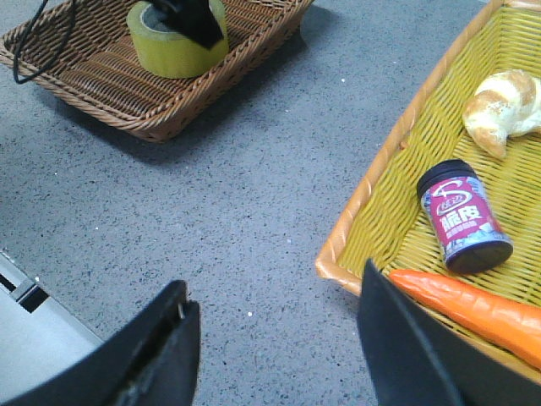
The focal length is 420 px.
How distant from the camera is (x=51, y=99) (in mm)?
491

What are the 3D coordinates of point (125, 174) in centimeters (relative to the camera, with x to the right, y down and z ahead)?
(-14.1, -1.8, 41.5)

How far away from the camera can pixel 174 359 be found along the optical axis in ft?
0.31

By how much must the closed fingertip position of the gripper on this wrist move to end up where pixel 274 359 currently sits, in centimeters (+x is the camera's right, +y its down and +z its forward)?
(0.2, 8.7, 18.3)

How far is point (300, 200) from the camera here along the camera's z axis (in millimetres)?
386

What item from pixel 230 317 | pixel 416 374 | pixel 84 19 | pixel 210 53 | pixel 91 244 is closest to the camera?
pixel 416 374

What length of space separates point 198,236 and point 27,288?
14.2cm

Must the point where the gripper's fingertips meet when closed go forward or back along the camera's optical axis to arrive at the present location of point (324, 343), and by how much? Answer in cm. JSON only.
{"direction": "forward", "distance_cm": 18.8}

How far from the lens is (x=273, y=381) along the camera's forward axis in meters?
0.29

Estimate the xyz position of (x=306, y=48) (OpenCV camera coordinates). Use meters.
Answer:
(0.049, -0.185, 0.535)

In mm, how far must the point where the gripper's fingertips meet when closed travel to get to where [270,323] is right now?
210

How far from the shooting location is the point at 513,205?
0.37 metres

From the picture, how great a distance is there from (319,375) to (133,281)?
0.16 meters

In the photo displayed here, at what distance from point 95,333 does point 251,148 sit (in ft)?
0.72

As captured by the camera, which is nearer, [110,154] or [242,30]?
[110,154]

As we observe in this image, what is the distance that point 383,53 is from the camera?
0.52 meters

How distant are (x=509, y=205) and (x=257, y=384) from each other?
26.1 centimetres

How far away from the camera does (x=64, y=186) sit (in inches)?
16.04

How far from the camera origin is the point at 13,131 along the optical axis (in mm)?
459

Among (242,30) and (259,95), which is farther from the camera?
(242,30)

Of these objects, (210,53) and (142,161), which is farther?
(210,53)

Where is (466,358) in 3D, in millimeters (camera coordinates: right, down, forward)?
(34, 28, 72)

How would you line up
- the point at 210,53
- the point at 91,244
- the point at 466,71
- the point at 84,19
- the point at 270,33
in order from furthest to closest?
1. the point at 84,19
2. the point at 210,53
3. the point at 270,33
4. the point at 466,71
5. the point at 91,244

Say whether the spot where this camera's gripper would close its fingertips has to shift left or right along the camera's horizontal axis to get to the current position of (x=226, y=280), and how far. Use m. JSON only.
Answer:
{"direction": "left", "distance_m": 0.037}

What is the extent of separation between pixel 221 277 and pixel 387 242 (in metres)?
0.14

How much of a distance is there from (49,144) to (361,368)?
1.235ft

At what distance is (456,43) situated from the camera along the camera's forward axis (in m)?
0.41
